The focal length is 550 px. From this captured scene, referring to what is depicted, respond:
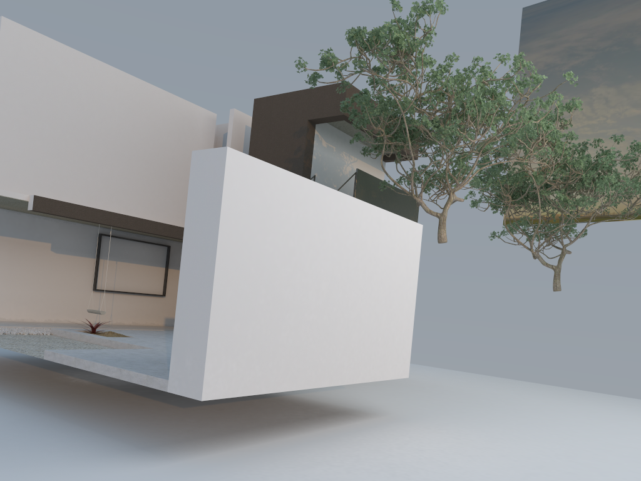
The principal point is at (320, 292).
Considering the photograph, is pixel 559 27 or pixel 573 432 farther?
pixel 559 27

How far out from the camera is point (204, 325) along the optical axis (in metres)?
5.12

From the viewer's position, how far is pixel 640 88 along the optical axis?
18880 millimetres

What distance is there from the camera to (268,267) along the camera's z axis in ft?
18.7

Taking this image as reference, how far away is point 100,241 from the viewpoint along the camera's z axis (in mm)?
12352

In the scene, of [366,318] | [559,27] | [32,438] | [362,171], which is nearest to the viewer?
[32,438]

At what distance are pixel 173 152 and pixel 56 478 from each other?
35.3 feet

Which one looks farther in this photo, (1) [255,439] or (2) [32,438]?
(1) [255,439]

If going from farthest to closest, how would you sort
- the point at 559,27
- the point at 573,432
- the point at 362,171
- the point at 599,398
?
the point at 559,27 > the point at 599,398 > the point at 362,171 > the point at 573,432

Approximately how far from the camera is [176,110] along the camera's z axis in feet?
45.7

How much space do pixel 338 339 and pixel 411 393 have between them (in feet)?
16.5

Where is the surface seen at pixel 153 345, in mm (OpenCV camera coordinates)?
(-2570, 807, 8481)

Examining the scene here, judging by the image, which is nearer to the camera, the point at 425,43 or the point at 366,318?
the point at 366,318

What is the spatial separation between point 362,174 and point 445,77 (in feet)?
12.3

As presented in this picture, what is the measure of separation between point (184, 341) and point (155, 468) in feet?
3.88

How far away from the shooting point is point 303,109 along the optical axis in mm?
12629

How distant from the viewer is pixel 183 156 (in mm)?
14186

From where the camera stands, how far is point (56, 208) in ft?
31.5

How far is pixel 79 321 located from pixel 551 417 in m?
9.88

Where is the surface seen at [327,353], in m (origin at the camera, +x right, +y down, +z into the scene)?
(0.08, 0.73, 6.65)

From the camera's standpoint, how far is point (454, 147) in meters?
9.83

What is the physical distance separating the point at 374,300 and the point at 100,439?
148 inches

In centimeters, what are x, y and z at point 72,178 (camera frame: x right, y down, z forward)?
(-532, -244, 1184)
